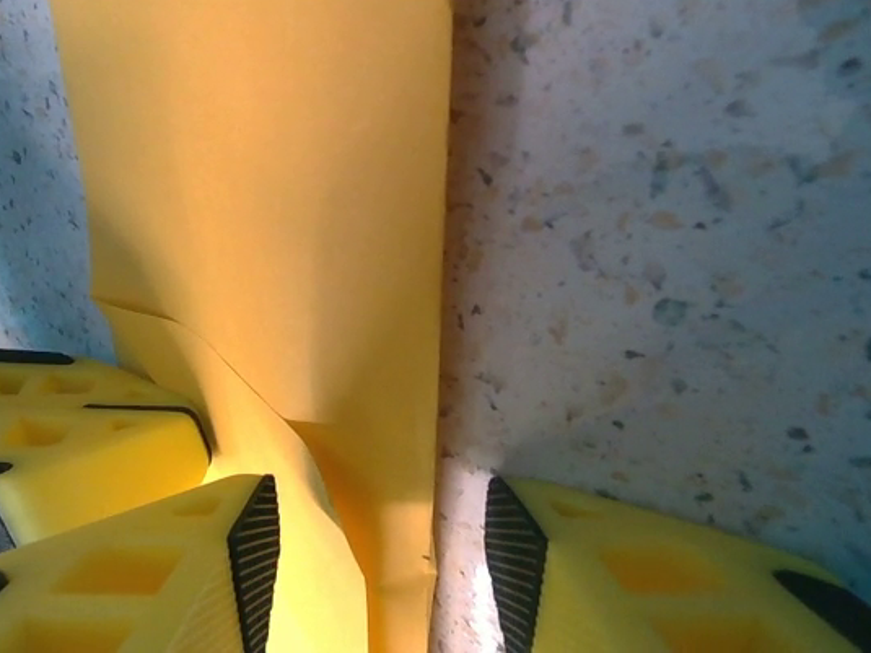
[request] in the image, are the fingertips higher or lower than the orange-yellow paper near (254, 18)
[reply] lower
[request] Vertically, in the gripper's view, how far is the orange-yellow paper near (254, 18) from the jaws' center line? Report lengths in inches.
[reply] 2.5 up
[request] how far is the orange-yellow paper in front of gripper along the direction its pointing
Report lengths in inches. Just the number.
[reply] 1.0
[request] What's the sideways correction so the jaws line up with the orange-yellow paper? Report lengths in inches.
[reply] 0.7 left
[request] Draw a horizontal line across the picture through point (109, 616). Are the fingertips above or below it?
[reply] above
